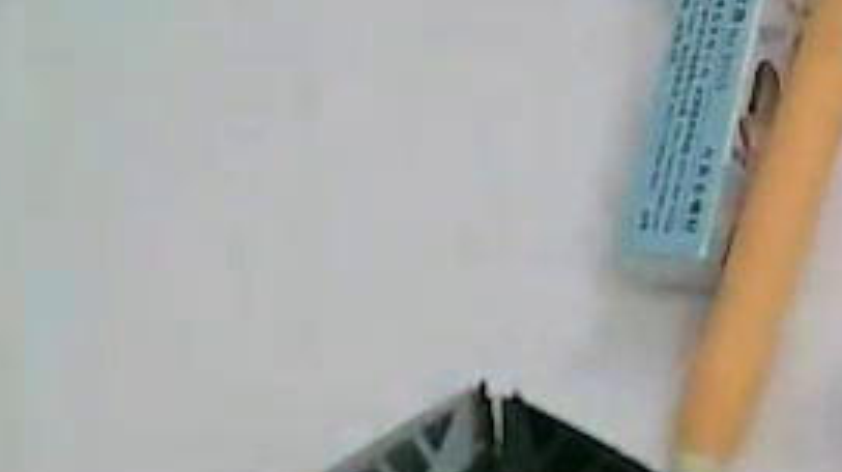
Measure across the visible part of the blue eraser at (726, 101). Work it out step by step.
Actual size ≈ 1.8 cm
Edges: (655, 85), (771, 111)
Size in the image = sqrt((771 - 655)^2 + (111 - 85)^2) = 119 px
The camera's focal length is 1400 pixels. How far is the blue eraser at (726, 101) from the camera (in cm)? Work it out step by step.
Distance from the camera = focal length * actual size / size in the image = 1400 * 1.8 / 119 = 21.2 cm
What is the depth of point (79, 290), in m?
0.26
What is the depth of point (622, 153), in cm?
22.8
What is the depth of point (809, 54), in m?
0.21
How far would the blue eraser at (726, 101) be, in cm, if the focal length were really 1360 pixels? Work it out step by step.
Distance from the camera = focal length * actual size / size in the image = 1360 * 1.8 / 119 = 20.6 cm
